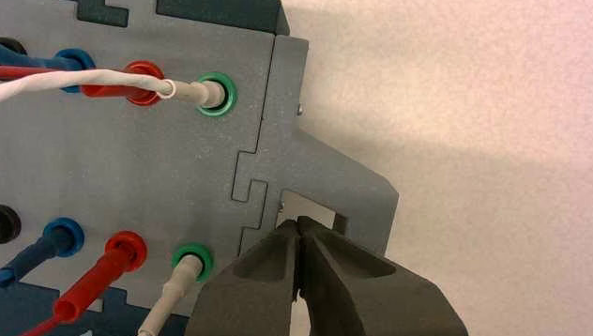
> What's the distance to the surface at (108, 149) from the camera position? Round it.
12 centimetres.
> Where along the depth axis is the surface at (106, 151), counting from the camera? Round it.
12 centimetres.
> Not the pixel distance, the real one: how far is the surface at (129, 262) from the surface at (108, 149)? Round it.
4 centimetres.
